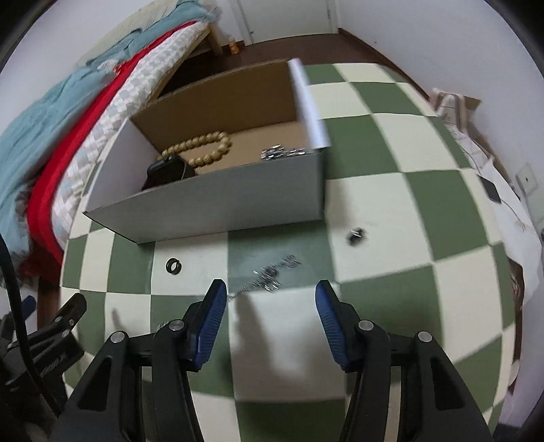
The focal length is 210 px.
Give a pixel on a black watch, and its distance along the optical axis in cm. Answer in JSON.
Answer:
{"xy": [168, 172], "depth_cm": 17.9}

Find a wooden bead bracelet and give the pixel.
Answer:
[200, 148]

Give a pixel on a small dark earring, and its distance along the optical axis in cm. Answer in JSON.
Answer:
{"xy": [355, 236], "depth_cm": 13.5}

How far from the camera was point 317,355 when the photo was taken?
11.7 cm

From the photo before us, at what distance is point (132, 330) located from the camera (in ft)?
0.487

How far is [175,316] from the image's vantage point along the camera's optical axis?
5.76 inches

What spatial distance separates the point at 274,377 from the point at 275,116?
0.228 metres

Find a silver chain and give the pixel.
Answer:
[269, 273]

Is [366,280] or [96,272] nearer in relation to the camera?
[366,280]

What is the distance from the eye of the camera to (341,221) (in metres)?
0.148

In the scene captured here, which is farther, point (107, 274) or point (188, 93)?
point (107, 274)

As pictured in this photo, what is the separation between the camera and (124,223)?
0.457 ft

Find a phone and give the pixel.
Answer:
[490, 190]

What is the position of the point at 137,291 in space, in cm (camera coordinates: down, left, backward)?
(5.7, 12.5, -16.2)

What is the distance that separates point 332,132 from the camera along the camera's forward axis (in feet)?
0.601

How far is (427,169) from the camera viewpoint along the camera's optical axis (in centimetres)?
14.8

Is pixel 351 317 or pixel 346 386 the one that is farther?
pixel 346 386

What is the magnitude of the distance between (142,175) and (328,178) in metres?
0.189

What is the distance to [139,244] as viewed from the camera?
0.597 ft

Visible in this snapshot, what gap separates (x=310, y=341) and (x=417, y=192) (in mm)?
143

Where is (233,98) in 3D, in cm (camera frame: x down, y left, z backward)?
(-12.7, 3.5, -16.9)

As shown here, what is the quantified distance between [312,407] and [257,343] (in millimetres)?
62

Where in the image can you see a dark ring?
[173,266]
